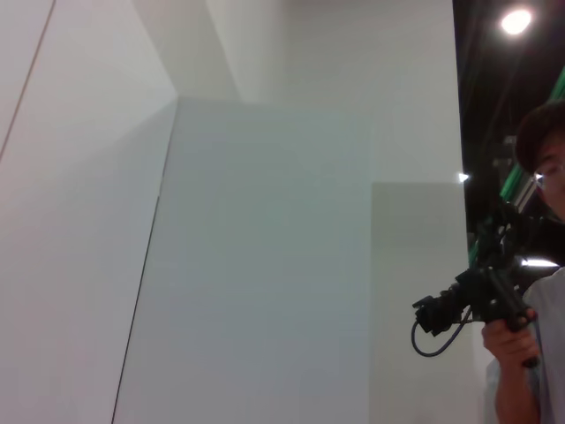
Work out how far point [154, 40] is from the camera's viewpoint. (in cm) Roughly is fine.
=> 103 centimetres, roughly.
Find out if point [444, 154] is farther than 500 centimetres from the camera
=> No
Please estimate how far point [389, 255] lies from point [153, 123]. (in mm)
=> I'd say 1358 millimetres.
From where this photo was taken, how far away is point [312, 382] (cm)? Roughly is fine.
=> Point [312, 382] sits about 85 centimetres away.
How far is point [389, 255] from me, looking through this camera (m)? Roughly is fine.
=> I'd say 2.11 metres.
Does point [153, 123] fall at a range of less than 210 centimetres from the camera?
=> Yes
